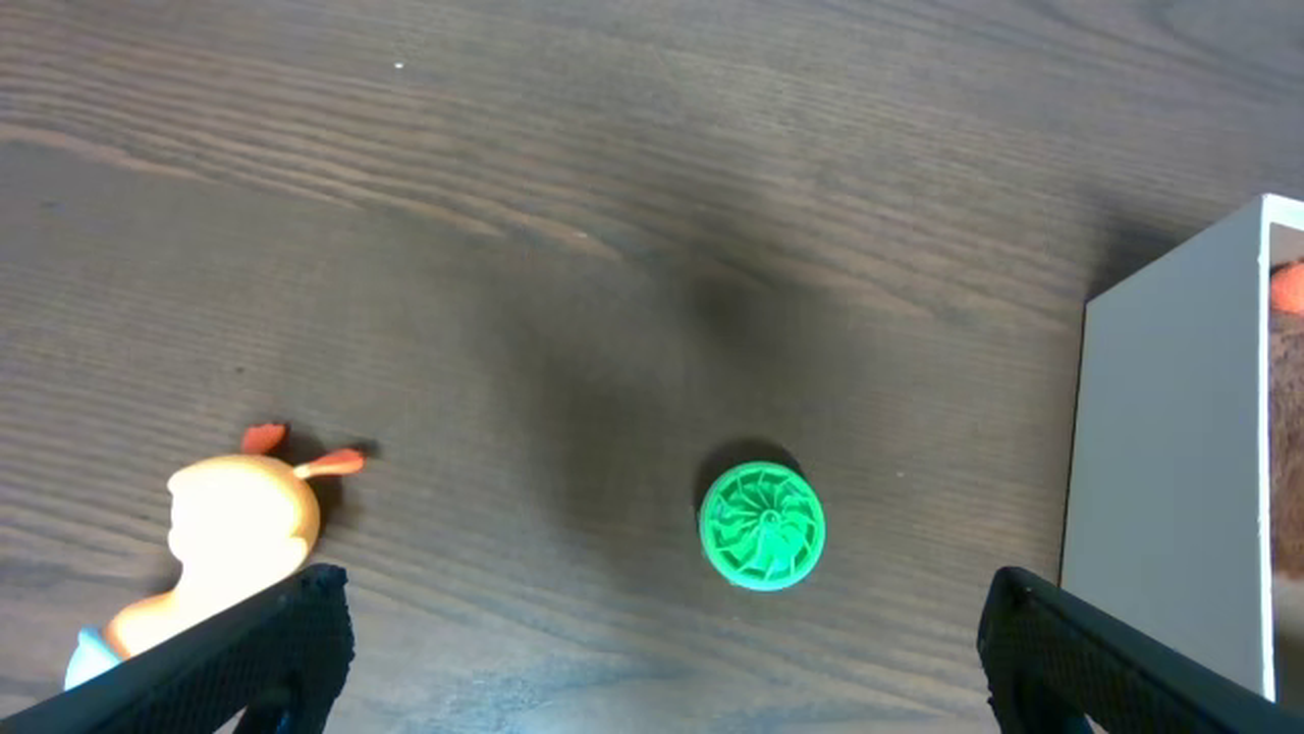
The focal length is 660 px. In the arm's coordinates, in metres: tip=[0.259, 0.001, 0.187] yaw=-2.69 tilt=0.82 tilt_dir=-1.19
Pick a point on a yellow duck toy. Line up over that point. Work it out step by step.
Yellow duck toy: pixel (241, 490)
Spot straight below the gripper: (617, 612)
Gap right in the picture ≈ -0.147 m
Gap up in the picture ≈ 0.043 m
Picture right, in the arm's axes = (cos(yaw), sin(yaw)) = (cos(-2.69), sin(-2.69)) = (-0.900, -0.436)
Picture up, in the arm's axes = (-sin(yaw), cos(yaw)) = (0.436, -0.900)
Move = gap right × picture right + gap up × picture up = -0.147 × (-0.900, -0.436) + 0.043 × (0.436, -0.900) = (0.151, 0.025) m
Target = tip + move = (0.259, 0.001) + (0.151, 0.025) = (0.410, 0.026) m
Length of the move = √(0.151² + 0.025²) = 0.153 m
Lined up already (within 0.02 m)? 0.153 ≥ 0.02, so no
